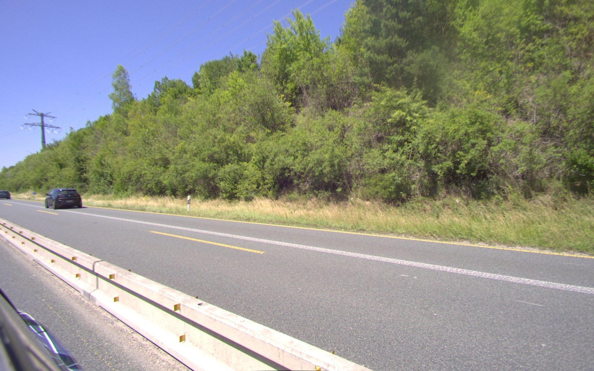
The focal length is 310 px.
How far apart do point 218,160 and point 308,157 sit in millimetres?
8992

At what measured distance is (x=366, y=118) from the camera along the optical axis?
607 inches

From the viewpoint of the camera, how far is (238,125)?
76.0 ft

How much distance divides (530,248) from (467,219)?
3242mm

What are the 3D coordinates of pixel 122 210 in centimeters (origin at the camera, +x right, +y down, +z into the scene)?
(-1199, 179, 2174)

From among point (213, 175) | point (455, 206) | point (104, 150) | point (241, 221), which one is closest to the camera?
point (455, 206)

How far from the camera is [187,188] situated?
24.0m

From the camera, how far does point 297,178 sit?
17.2 meters

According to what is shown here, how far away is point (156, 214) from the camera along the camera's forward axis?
59.6 ft

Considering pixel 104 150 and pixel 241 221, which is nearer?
pixel 241 221

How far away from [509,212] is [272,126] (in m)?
15.7

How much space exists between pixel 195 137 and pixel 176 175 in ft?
12.4

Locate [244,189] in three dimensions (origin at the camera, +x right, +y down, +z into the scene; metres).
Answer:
(-2.93, 0.31, 18.81)

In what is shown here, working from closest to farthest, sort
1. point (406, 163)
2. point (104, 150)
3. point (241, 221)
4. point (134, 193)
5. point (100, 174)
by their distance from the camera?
point (406, 163) < point (241, 221) < point (134, 193) < point (100, 174) < point (104, 150)

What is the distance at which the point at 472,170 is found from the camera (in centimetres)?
1159

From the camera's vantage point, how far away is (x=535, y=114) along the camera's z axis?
40.3 ft

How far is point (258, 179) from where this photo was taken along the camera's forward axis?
723 inches

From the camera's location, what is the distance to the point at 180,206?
64.1 feet

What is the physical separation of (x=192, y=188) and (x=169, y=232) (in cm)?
1291

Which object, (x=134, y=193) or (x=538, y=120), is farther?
(x=134, y=193)

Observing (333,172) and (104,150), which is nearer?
(333,172)

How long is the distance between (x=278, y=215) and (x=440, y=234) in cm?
681

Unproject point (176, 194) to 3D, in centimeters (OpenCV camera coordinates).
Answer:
(-900, 75, 2403)
